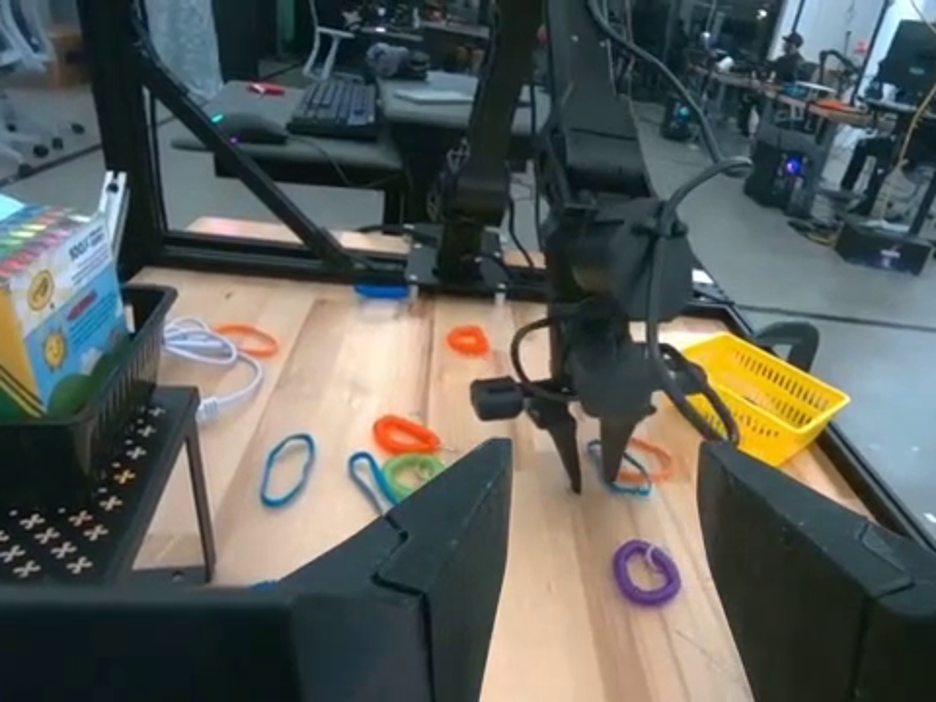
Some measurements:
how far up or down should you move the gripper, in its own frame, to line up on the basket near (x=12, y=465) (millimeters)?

Down: 58 millimeters.

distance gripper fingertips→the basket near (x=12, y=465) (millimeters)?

Approximately 231 millimeters.

